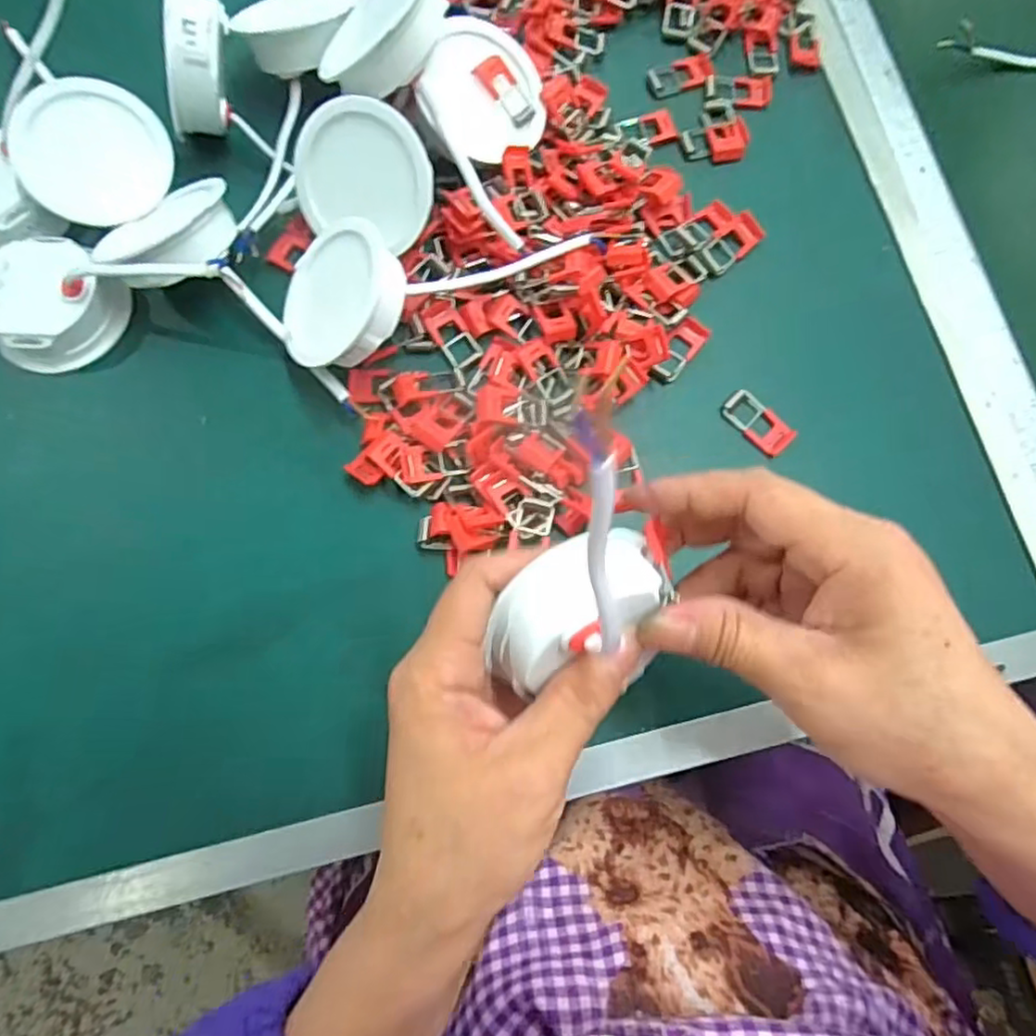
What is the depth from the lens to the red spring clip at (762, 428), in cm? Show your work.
Edge pixels: (728, 397), (786, 449)
Actual size across the view ≈ 4.0 cm
Size in the image = √((786 - 728)² + (449 - 397)²) = 78 px
Focal length ≈ 650 px
Distance = focal length × actual size / size in the image = 650 × 4.0 / 78 = 33.3 cm
